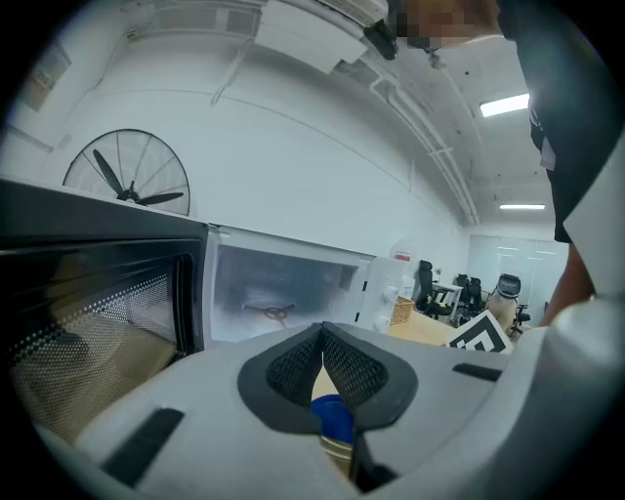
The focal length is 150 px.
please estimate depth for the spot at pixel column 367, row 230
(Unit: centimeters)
162.7 centimetres
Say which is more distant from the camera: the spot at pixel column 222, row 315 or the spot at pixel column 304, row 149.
the spot at pixel column 304, row 149
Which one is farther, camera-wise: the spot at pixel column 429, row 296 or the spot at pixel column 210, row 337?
the spot at pixel column 429, row 296
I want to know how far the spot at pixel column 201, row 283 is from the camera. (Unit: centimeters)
18.6 centimetres
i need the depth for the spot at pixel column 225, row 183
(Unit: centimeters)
95.5 centimetres
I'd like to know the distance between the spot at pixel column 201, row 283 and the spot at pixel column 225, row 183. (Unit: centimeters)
108.0 centimetres
